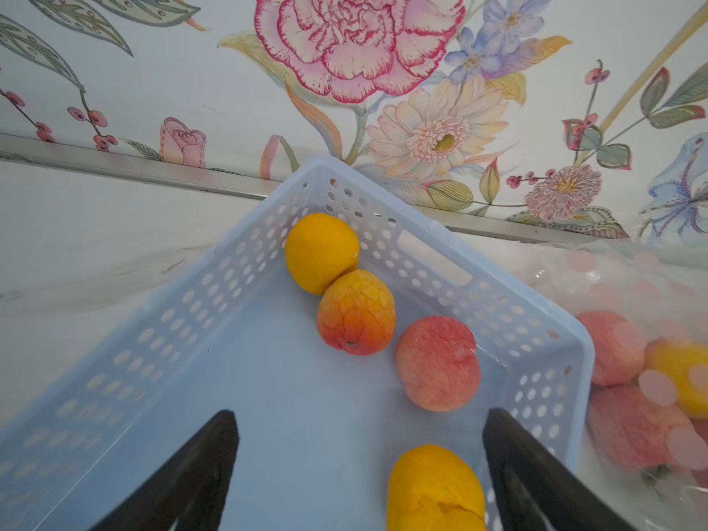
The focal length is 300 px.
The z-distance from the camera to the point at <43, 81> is 0.271 metres.
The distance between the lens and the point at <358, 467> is 0.222 metres.
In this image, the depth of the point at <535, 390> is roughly 0.228 metres.
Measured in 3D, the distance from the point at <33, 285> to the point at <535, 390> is 0.399 metres.
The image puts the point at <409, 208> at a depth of 0.238 metres.
